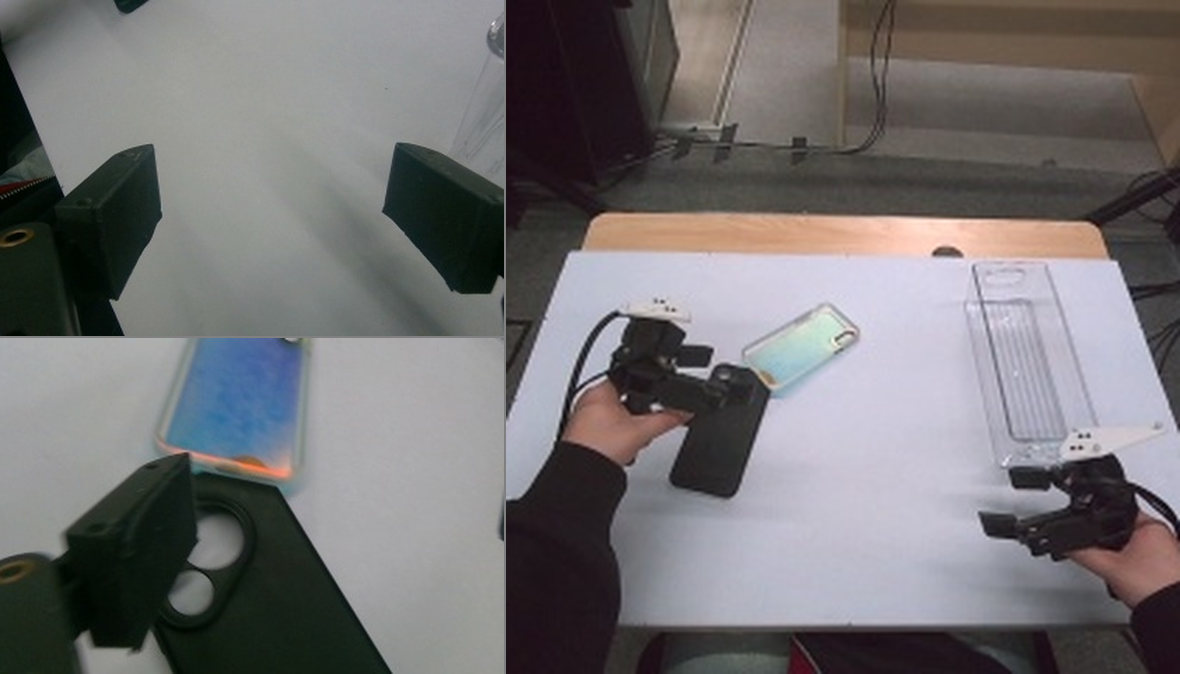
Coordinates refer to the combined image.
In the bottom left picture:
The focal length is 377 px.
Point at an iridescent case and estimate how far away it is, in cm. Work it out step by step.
Pixel: (241, 382)
Edges: (180, 366), (305, 400)
Span in the image = √((305 - 180)² + (400 - 366)²) = 130 px
Real span ≈ 7.7 cm
Depth = focal length · real span / span in the image = 377 · 7.7 / 130 = 22.3 cm
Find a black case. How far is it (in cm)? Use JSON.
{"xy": [273, 605], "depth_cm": 16.3}
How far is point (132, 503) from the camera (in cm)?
7.2
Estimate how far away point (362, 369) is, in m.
0.265
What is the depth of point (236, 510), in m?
0.178
